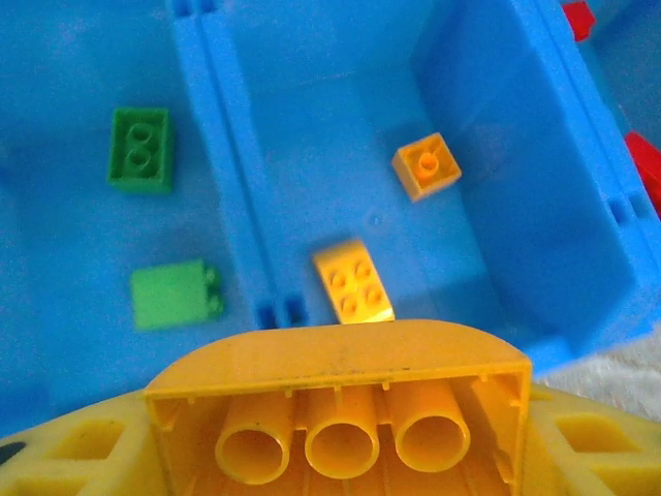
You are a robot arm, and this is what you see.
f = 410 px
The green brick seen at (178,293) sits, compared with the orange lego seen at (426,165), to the left in the photo.
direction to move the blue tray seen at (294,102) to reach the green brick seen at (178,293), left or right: left
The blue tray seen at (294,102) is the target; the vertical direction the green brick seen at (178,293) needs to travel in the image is up.
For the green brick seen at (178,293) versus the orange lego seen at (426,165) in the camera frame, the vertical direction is down.
